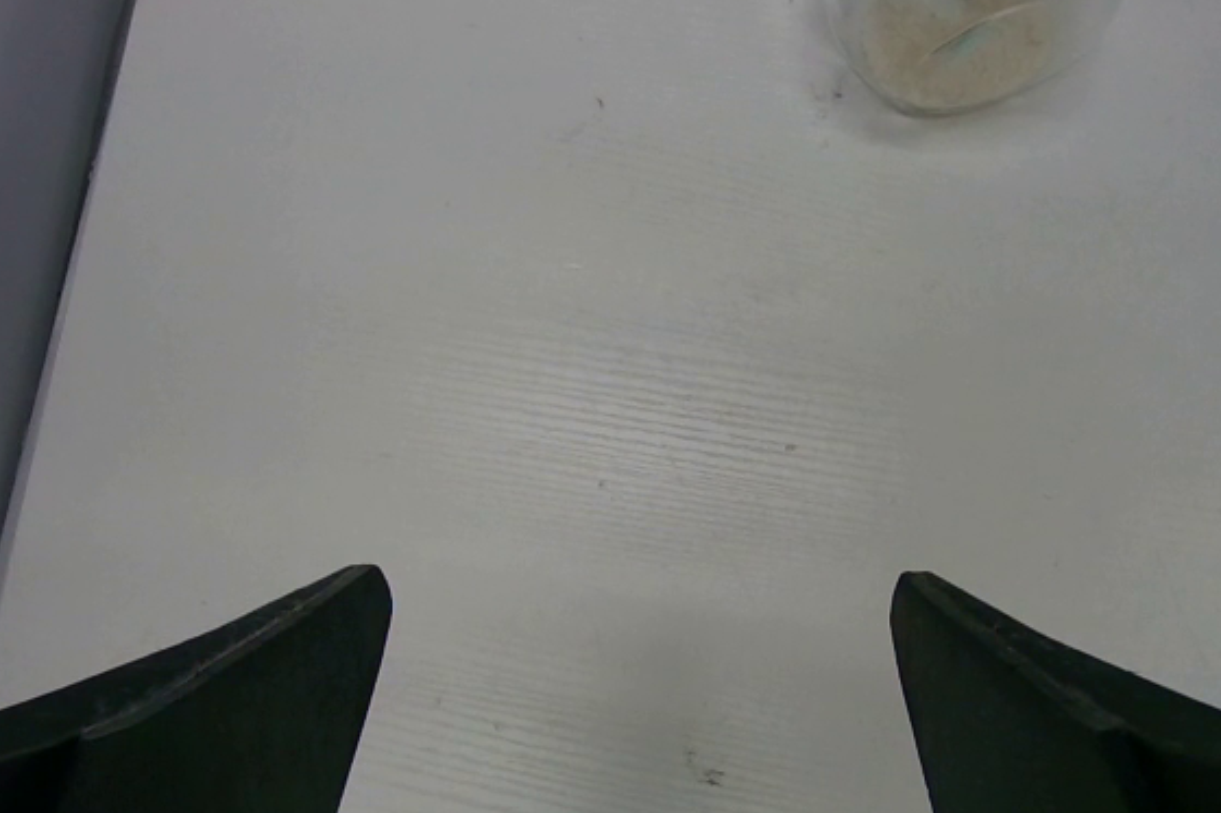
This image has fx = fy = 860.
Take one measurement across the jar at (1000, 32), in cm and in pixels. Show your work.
Actual size ≈ 11.0 cm
Edge pixels: (833, 32), (1102, 32)
Size in pixels = 1102 - 833 = 269 px
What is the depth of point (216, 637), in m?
0.11
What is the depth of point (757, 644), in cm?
32.6
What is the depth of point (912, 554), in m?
0.33
